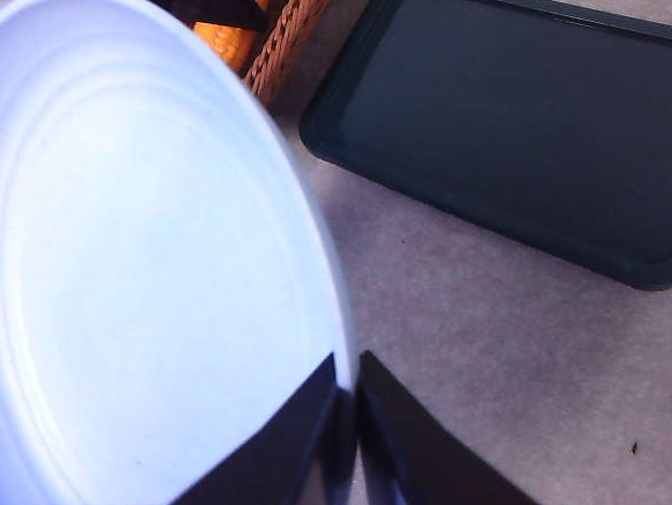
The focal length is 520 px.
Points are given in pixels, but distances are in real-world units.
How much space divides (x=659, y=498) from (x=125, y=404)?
0.25 meters

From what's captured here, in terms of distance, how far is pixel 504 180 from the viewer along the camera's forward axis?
32.5 centimetres

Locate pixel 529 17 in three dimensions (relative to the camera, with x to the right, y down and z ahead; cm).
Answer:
(13.3, -16.2, 35.6)

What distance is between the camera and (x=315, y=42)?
41.7 centimetres

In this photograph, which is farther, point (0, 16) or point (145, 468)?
point (145, 468)

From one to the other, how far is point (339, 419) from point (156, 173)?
4.18 inches

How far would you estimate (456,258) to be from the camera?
0.32 m

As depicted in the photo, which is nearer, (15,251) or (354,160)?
(15,251)

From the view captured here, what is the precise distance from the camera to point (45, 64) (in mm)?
172

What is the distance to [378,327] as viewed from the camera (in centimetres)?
32.6

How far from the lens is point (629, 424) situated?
0.878 ft

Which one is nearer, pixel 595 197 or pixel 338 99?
pixel 595 197

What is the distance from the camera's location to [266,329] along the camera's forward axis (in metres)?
0.15

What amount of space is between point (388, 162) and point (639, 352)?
188mm

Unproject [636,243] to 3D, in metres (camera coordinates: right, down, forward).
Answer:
(0.168, -0.005, 0.289)

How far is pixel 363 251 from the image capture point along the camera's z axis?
34.4 centimetres

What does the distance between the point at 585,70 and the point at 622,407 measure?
0.679ft

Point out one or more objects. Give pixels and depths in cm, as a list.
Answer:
- light-blue plate (144, 265): 17.8 cm
